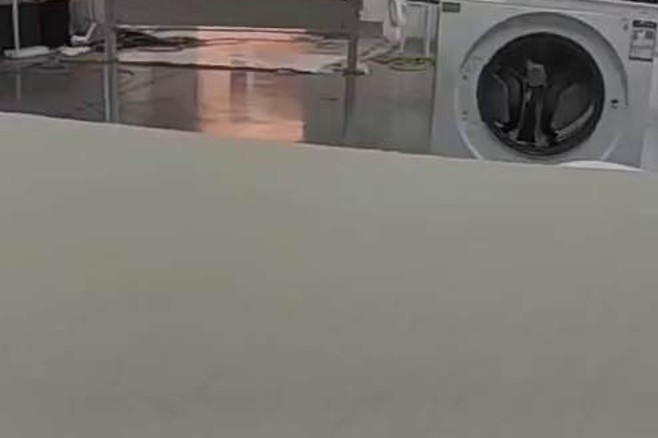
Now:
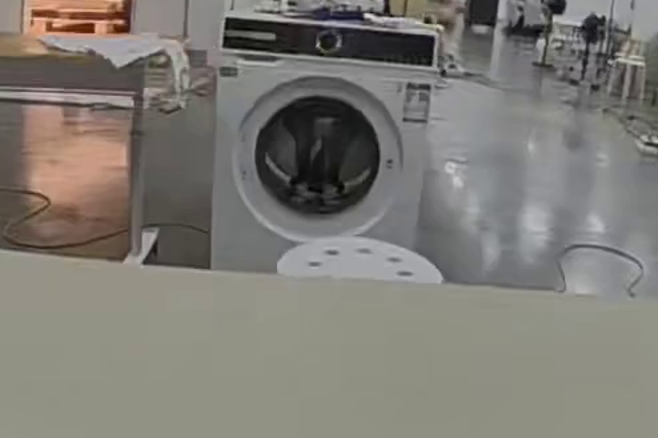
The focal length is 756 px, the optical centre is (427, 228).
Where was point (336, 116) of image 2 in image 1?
[550, 61]
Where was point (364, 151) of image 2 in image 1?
[581, 95]
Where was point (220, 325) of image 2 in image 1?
[539, 201]
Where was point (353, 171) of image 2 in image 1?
[569, 117]
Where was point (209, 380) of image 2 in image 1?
[551, 244]
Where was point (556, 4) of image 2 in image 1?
out of view
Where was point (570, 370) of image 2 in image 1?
out of view
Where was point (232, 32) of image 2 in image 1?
out of view
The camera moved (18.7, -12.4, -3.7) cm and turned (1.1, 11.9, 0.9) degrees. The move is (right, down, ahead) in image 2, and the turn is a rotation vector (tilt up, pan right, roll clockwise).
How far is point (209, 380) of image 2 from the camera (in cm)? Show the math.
In image 1: (551, 244)
Lens distortion: too large to triangulate
Depth by eye ≈ 72.6 cm
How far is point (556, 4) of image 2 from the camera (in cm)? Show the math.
In image 1: out of view, so can't triangulate
Depth by eye ≈ 756.7 cm
